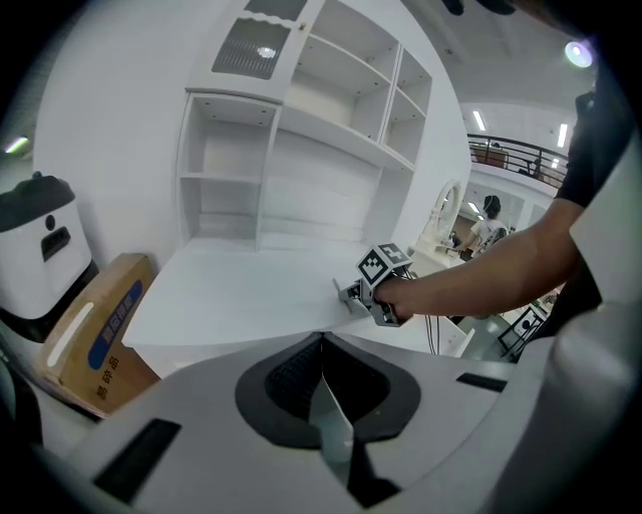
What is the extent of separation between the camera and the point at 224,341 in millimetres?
221

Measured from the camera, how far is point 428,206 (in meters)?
1.259

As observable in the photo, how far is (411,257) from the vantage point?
55.75 inches

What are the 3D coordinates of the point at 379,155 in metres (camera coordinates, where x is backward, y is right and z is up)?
(-0.617, 0.288, 0.499)

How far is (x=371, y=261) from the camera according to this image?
0.288 meters

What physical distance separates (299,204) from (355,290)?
587 millimetres

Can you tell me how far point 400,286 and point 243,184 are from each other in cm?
72.0

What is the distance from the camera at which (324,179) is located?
0.754m

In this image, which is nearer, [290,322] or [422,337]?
[290,322]

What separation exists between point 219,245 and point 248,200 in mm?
268

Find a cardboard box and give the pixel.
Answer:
[94, 326]

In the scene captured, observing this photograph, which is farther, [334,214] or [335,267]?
[334,214]

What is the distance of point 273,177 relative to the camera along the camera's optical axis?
25.74 inches

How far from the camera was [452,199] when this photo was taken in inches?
57.31

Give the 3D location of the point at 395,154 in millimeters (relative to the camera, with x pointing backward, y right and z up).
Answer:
(-571, 348, 480)

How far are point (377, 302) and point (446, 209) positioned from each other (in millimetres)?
2085

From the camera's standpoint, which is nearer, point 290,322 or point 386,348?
point 386,348

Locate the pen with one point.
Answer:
(339, 292)

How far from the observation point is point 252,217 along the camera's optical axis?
0.687 m
